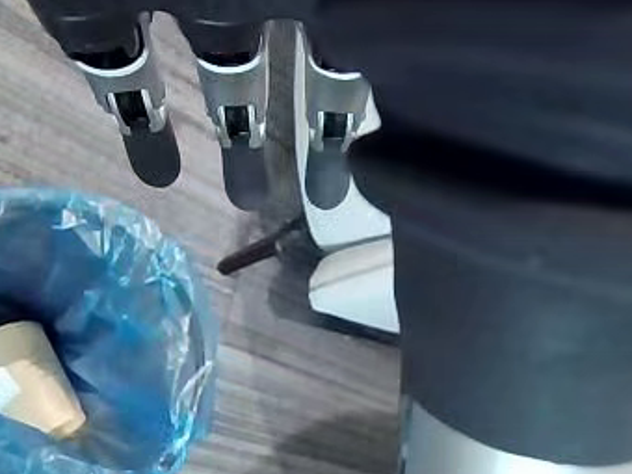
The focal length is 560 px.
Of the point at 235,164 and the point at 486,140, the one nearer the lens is the point at 486,140.
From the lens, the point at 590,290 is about 6.2 cm away.
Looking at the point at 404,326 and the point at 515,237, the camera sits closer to the point at 515,237.
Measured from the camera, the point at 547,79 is 5.5 cm away.
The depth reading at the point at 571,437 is 7.2 cm.
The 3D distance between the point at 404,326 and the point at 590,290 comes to 3.1 cm.
